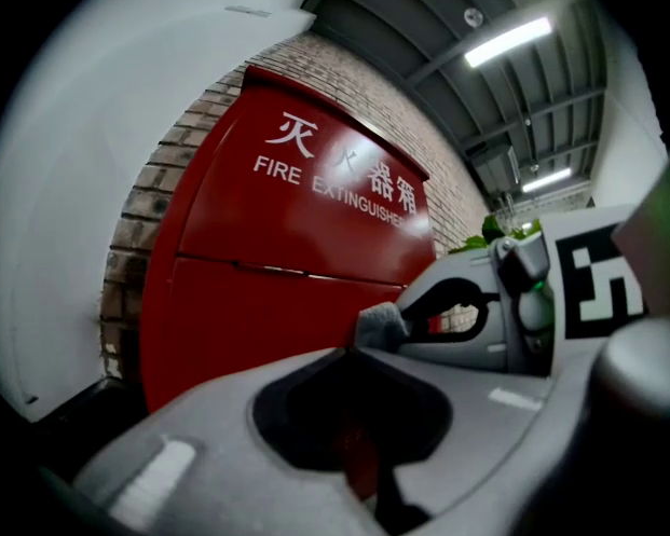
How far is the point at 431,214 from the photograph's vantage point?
0.717 metres

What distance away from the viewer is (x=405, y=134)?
0.785m

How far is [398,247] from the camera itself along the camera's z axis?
0.629 ft

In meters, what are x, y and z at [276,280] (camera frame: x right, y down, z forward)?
(-0.041, 0.009, 0.111)

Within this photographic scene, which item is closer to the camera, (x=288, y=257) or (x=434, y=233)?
(x=288, y=257)

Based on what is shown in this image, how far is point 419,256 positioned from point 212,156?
0.847 ft

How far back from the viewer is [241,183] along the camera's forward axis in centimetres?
10.5

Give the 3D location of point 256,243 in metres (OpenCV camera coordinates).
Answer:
(-0.055, -0.017, 0.107)

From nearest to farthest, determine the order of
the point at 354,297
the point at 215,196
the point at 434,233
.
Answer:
1. the point at 215,196
2. the point at 354,297
3. the point at 434,233

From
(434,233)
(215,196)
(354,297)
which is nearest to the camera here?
(215,196)

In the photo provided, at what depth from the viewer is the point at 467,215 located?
47.86 inches

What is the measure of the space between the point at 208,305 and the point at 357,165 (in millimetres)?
204

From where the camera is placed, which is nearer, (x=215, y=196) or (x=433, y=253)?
(x=215, y=196)

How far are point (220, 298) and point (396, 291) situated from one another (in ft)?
0.548

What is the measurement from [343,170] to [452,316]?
0.848 meters

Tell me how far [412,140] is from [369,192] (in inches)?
42.55

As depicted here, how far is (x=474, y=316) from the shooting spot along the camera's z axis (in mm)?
904

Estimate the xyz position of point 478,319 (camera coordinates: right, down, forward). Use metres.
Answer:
(0.107, 0.039, 0.094)

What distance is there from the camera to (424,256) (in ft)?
0.739

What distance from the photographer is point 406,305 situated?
13.3cm

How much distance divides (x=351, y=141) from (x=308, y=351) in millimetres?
241

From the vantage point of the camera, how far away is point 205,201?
0.091 metres

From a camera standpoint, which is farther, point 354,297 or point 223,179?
point 354,297
